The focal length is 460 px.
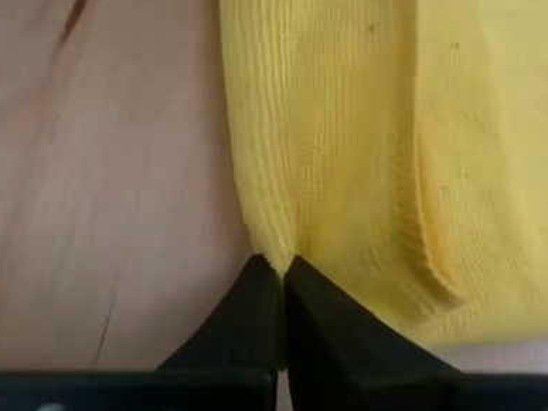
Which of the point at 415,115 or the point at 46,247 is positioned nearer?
the point at 46,247

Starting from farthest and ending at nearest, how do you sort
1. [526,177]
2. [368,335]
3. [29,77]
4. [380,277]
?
1. [526,177]
2. [380,277]
3. [29,77]
4. [368,335]

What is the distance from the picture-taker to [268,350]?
0.066m

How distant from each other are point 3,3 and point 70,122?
1.16 inches

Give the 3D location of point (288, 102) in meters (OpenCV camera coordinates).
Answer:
(0.003, -0.026, 0.119)

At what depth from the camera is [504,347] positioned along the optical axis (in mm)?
140

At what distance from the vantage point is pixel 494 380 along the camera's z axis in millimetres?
37

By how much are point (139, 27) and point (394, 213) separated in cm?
7.9

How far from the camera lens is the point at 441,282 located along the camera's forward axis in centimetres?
12.3

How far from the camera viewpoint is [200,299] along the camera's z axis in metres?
0.100

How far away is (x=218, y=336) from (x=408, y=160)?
0.267ft

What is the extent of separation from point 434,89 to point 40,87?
0.111 meters

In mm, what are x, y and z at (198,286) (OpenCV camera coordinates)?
(-17, 18, 100)

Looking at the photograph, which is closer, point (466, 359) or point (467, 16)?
point (466, 359)

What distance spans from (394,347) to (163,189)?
5.9 centimetres

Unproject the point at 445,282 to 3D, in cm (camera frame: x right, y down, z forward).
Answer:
(4.5, 2.0, 12.5)

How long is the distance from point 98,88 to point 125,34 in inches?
0.62

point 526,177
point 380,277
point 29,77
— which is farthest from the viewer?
point 526,177

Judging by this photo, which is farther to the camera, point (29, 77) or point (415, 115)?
point (415, 115)

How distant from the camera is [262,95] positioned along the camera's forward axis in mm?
115

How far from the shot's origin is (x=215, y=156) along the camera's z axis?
0.108 meters

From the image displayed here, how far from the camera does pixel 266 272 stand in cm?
9.6

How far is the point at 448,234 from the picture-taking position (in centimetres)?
13.2
